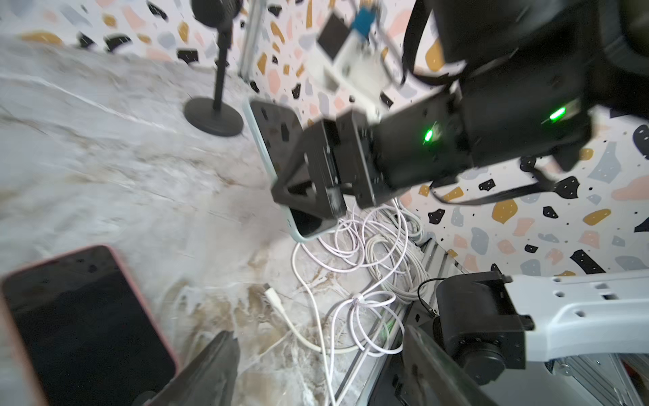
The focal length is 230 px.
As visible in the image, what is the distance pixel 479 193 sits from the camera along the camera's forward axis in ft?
1.561

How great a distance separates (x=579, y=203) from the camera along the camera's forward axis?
0.397 m

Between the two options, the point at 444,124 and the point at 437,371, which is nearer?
the point at 437,371

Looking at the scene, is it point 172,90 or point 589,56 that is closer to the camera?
point 589,56

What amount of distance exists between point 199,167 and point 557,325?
0.451 meters

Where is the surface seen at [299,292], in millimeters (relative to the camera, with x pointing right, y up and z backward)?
(-28, -101, -298)

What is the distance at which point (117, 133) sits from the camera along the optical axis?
0.327m

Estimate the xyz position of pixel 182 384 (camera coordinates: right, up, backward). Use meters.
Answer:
(-0.040, -0.047, -0.065)

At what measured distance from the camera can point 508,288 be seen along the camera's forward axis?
0.739 feet

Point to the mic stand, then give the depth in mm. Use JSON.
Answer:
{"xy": [214, 118], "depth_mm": 436}

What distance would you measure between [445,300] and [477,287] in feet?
0.112

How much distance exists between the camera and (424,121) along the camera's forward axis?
0.144m

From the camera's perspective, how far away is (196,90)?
49.9cm

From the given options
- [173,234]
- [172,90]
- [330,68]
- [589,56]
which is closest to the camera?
[589,56]

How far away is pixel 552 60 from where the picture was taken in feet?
0.351

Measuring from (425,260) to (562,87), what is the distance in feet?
1.362

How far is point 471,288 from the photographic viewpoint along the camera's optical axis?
0.792ft

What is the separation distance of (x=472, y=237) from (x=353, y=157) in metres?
0.484
